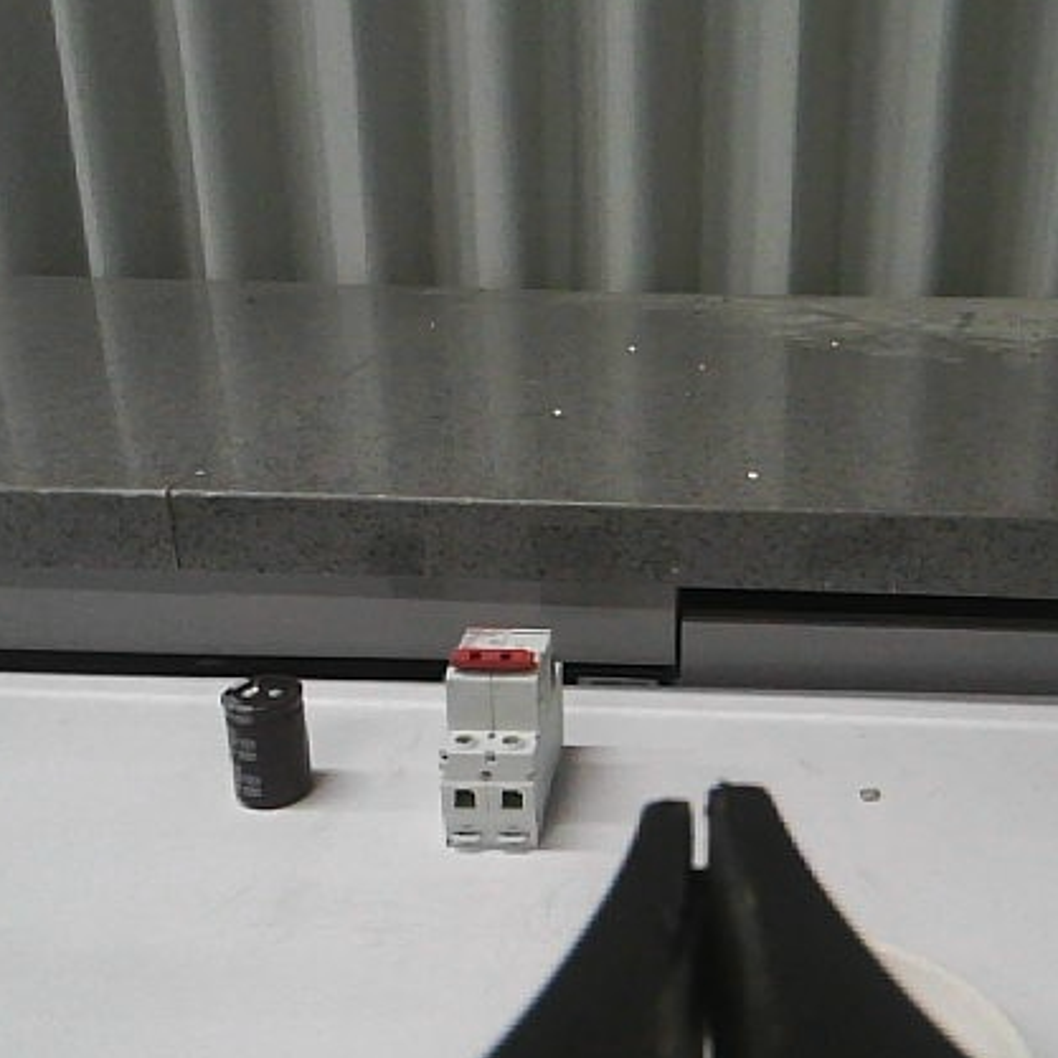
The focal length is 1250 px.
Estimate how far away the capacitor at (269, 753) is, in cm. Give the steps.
Actual size ≈ 5.0 cm
Edge pixels: (259, 678), (276, 804)
Size in the image = √((276 − 259)² + (804 − 678)²) = 127 px
Depth = focal length × actual size ÷ size in the image = 1250 × 5.0 ÷ 127 = 49.2 cm
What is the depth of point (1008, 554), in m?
0.553
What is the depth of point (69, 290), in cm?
107.1
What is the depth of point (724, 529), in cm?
55.5
